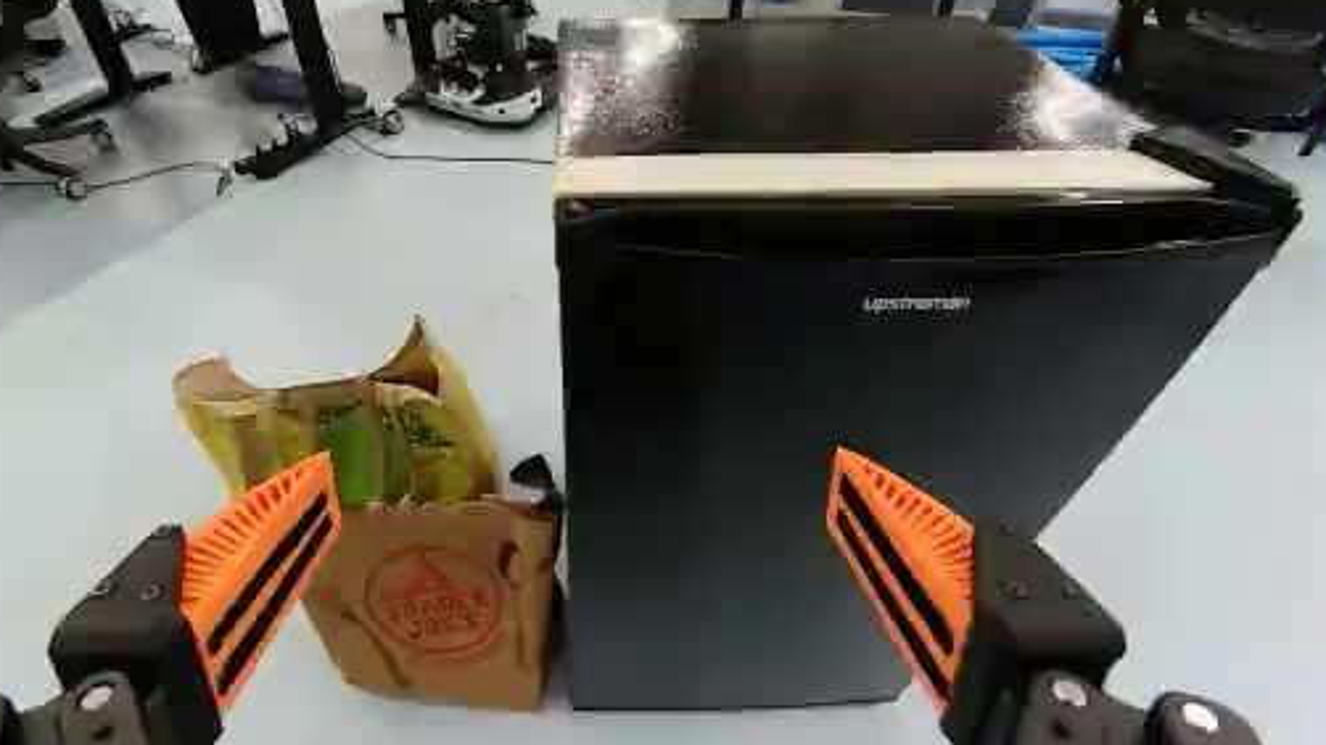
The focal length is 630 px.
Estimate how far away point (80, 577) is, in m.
1.021
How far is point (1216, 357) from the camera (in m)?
1.376
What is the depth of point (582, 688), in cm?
80.3
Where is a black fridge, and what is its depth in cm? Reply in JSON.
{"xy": [878, 236], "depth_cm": 37.7}
